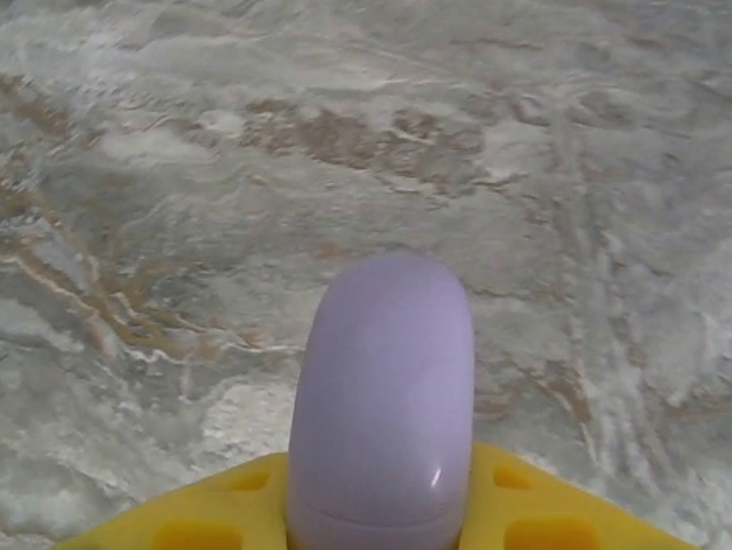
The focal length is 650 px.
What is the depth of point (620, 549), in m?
0.063
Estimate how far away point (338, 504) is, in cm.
6.4
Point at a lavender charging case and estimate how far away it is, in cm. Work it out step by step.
Location: (380, 396)
Edges: (290, 435), (471, 455)
Apparent size = √((471 - 290)² + (455 - 435)²) = 182 px
True size ≈ 2.0 cm
Distance = focal length · true size / apparent size = 650 · 2.0 / 182 = 7.1 cm
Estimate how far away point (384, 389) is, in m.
0.068
